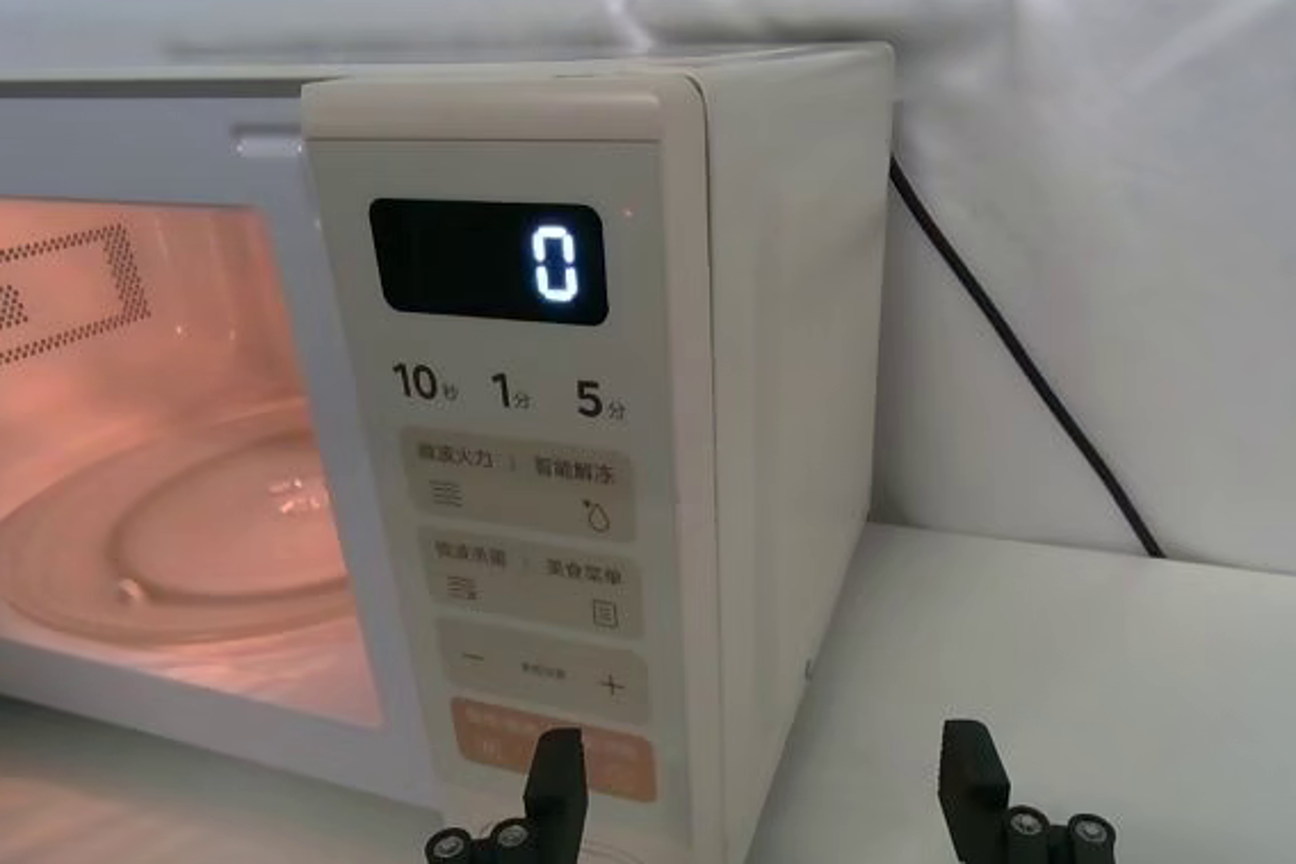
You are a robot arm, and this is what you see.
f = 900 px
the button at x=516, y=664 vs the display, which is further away The button.
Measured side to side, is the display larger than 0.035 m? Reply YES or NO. NO.
